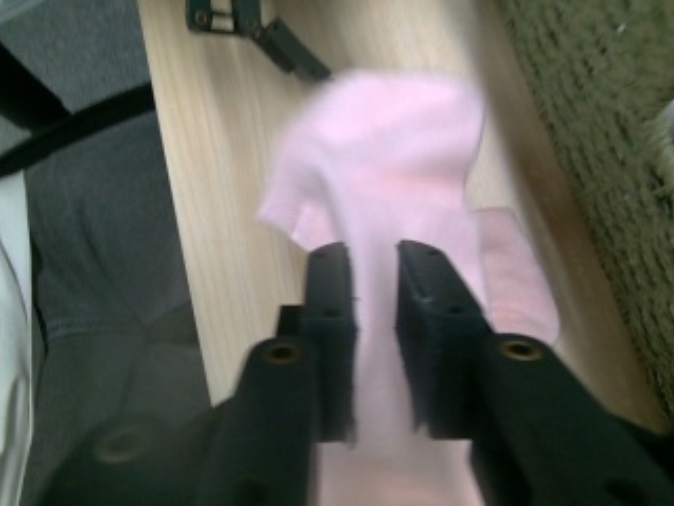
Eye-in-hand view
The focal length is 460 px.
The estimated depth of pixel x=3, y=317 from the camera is 30.7 cm.
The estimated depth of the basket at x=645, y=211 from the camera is 15.2 cm.
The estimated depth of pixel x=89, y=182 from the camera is 35.4 cm.
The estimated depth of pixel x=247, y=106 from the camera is 25.3 cm.
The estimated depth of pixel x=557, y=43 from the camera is 17.8 cm.
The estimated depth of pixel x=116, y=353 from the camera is 34.3 cm.
